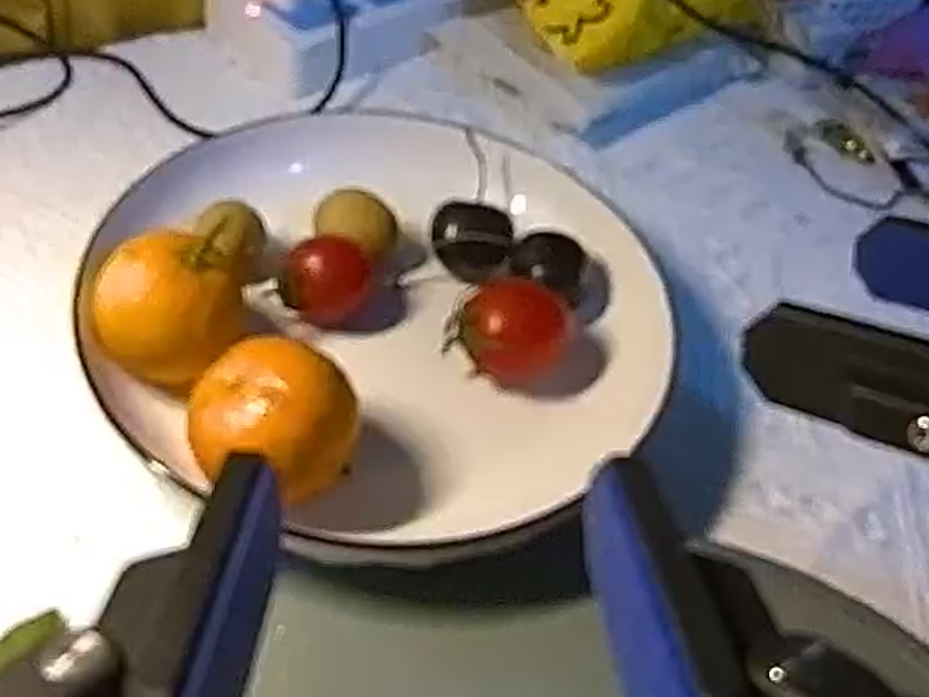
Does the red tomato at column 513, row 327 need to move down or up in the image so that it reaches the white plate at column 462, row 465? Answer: down
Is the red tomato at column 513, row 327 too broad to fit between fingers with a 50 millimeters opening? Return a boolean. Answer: false
